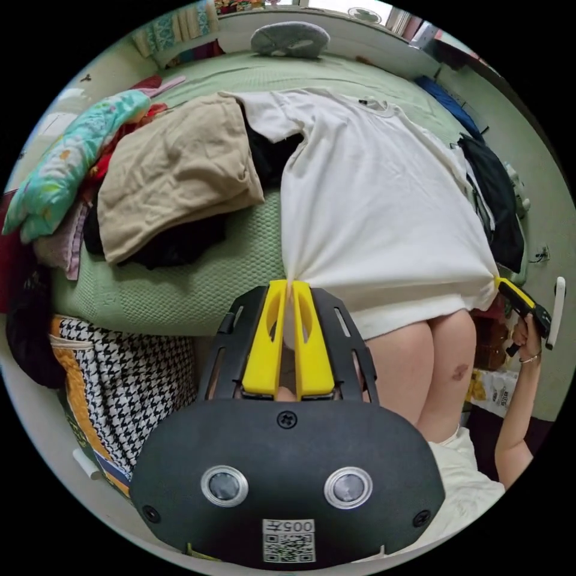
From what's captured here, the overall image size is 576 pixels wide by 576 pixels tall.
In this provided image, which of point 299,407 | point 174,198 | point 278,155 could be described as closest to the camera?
point 299,407

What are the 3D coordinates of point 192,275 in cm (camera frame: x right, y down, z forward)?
(-17.0, -3.0, 26.5)

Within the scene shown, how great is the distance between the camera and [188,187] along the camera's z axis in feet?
0.637

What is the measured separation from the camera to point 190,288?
0.877 feet

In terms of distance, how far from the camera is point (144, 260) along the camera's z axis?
0.227m

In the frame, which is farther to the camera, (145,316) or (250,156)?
(145,316)

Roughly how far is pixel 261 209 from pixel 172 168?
17.8 centimetres

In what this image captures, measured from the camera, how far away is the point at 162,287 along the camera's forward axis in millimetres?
260

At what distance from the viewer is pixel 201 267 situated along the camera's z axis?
266 mm

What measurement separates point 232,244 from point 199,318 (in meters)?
0.149

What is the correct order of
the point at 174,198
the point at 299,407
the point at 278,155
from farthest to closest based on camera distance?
the point at 278,155 > the point at 174,198 > the point at 299,407

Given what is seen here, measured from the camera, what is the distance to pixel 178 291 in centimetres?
26.5

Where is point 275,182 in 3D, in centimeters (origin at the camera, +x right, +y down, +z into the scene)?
(-2.8, -20.1, 27.0)

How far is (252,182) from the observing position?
0.214m

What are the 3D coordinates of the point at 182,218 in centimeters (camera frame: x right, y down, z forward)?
(-15.8, -10.9, 20.3)

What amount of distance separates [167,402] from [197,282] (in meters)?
0.540

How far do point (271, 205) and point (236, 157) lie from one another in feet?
0.354

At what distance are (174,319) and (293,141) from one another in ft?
1.373

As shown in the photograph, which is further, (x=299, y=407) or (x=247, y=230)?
(x=247, y=230)

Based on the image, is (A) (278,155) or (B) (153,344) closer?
(A) (278,155)

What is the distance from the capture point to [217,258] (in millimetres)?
269

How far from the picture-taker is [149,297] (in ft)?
0.849

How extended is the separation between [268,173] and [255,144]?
2.60 inches
